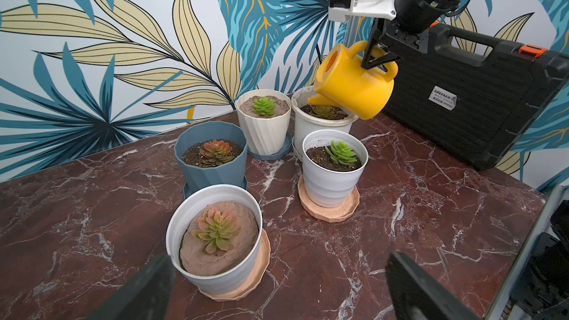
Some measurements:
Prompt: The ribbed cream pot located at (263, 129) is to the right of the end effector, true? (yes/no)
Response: No.

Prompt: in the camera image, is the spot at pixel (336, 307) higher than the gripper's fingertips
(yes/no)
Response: No.

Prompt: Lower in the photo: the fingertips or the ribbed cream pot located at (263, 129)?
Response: The fingertips.

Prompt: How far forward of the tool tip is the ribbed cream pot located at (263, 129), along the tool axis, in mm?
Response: Approximately 408 mm.

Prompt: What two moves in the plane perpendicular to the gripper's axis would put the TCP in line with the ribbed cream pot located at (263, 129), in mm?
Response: 36 mm left; 137 mm down.

